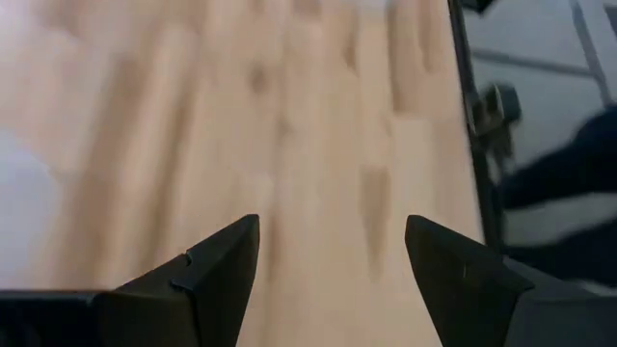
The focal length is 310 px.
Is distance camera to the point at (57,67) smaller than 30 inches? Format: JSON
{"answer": true}

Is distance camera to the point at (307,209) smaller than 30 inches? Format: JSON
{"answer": true}

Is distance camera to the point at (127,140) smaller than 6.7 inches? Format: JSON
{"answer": false}

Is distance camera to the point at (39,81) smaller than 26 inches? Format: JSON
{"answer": true}

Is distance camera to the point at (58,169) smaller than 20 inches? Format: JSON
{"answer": true}

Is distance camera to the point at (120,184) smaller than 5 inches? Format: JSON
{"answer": false}

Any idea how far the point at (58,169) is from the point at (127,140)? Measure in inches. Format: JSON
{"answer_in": 2.5}

